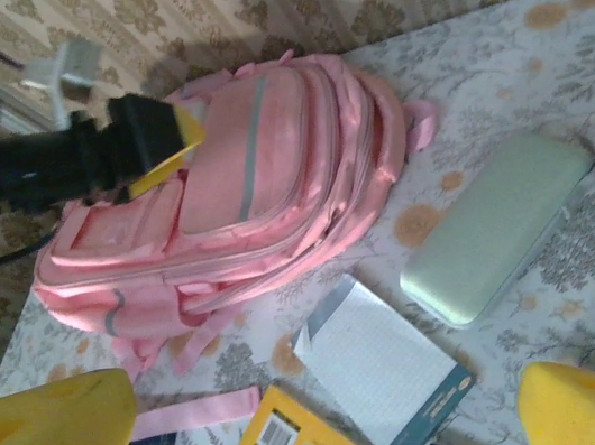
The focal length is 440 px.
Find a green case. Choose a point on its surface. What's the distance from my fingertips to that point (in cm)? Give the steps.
Where the fingertips would meet: pixel (326, 387), depth: about 9.3 cm
Green case: pixel (495, 226), depth: about 33.8 cm
Forward = object depth - fingertip depth = 33.8 - 9.3 = 24.5 cm
Right of the fingertips: about 13.4 cm
Down from the fingertips: about -3.1 cm
Straight-line distance = sqrt(forward^2 + right^2 + down^2) = sqrt(24.5^2 + 13.4^2 + (-3.1)^2) = 28.1 cm
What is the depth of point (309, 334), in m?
0.41
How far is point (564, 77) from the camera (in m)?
0.42
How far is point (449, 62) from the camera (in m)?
0.49
